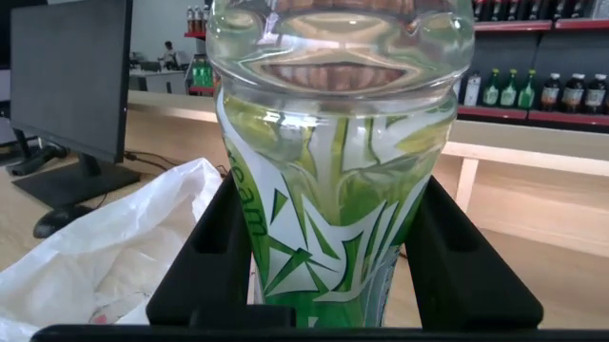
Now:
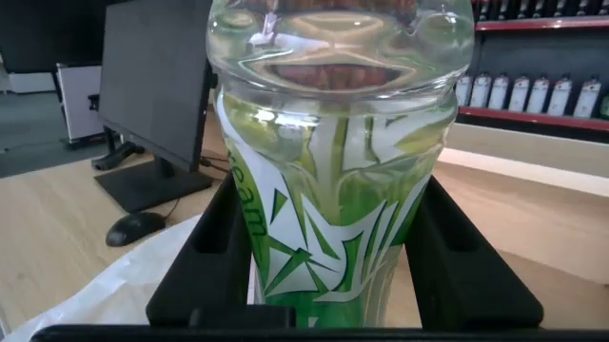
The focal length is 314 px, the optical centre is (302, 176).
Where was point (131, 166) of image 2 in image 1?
[53, 169]
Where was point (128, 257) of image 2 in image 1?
[60, 233]
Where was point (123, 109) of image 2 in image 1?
[40, 112]
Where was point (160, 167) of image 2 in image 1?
[86, 167]
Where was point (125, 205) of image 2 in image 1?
[49, 202]
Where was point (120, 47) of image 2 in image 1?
[31, 52]
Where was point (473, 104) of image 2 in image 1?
hidden
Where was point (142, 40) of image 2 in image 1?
[55, 44]
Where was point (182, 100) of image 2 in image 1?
[101, 99]
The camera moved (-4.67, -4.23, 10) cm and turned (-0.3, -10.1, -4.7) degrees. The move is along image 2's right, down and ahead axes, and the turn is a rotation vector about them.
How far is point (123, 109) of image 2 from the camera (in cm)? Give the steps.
Same point in image 1: (40, 112)
Lens distortion: small
Corrected for the turn = (40, 112) rotated by (0.3, 10.1, 4.7) degrees = (128, 101)
Disparity in y = 101 - 109 = -8 px, too small to triangulate
Estimated depth: about 66.2 cm
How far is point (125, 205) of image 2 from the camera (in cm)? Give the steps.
Same point in image 1: (49, 202)
Lens distortion: small
Corrected for the turn = (49, 202) rotated by (0.3, 10.1, 4.7) degrees = (129, 181)
Disparity in y = 181 - 205 = -24 px
Pixels from centre = 181 - 176 = 5 px
Depth = (focal length * move down - pixels from centre * move ahead) / disparity = (314 * (-4.23) - 5 * 10) / (-24) = (-1328.22 - 50) / (-24) = -1378.22 / (-24) = 57.4 cm
